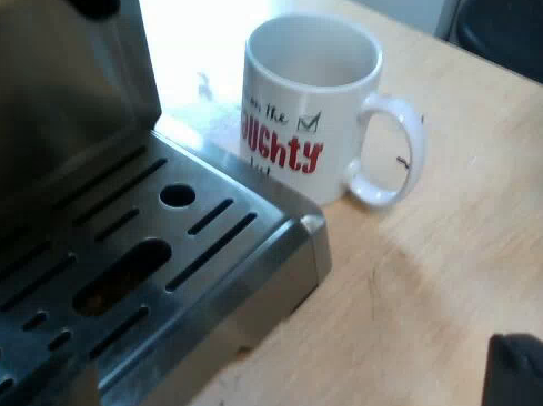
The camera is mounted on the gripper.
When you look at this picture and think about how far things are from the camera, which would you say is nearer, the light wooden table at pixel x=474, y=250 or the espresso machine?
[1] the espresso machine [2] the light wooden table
[1] the espresso machine
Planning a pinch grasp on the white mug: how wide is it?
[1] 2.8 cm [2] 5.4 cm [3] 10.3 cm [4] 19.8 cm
[3] 10.3 cm
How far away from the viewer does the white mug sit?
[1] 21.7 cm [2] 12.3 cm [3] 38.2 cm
[3] 38.2 cm
